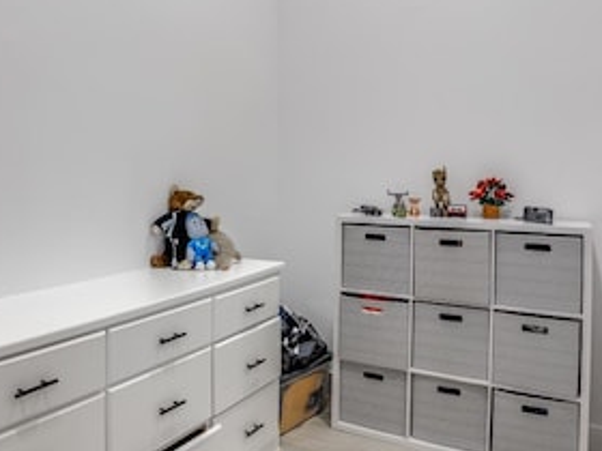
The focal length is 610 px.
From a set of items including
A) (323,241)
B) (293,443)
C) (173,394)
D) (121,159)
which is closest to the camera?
(173,394)

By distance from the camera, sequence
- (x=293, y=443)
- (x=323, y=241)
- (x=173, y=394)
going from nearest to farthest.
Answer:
(x=173, y=394) → (x=293, y=443) → (x=323, y=241)

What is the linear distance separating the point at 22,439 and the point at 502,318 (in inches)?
75.4

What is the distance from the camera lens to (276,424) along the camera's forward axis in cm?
264

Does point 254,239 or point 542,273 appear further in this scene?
point 254,239

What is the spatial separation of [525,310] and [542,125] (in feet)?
2.63

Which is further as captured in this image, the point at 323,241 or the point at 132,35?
the point at 323,241

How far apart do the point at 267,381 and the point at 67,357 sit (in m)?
1.16

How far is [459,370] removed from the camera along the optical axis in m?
2.74

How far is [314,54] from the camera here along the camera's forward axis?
327 cm

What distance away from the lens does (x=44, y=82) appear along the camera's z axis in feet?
6.24

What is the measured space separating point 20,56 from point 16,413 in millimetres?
1115

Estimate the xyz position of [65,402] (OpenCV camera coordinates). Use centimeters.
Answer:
(-61, 46, 150)

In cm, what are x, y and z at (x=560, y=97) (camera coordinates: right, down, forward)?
(104, -55, 281)

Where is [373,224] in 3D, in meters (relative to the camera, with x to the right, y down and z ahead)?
(0.29, -0.01, 2.82)

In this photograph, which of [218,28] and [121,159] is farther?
[218,28]

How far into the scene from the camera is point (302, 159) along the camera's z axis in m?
3.32

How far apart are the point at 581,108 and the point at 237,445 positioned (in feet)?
6.39

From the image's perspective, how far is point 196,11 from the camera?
8.86 ft

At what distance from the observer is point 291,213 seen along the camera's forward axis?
3380 mm

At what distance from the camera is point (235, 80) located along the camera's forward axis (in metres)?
3.01

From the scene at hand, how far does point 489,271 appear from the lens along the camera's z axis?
2.65 meters

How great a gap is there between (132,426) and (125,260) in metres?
0.76
